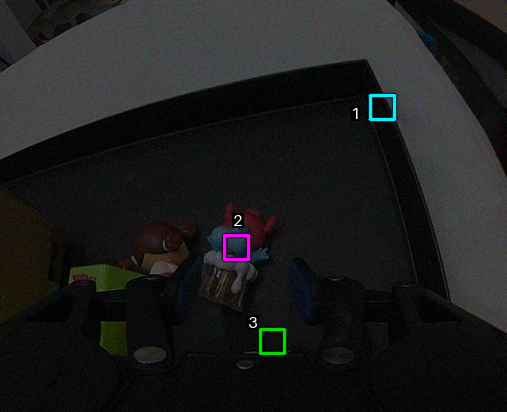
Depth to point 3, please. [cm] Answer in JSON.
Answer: {"estimate_cm": 16.4}
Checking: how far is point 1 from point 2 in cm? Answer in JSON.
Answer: {"estimate_cm": 12.4}
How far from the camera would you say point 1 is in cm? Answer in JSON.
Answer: {"estimate_cm": 18.5}
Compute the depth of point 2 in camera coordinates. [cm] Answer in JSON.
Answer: {"estimate_cm": 16.9}
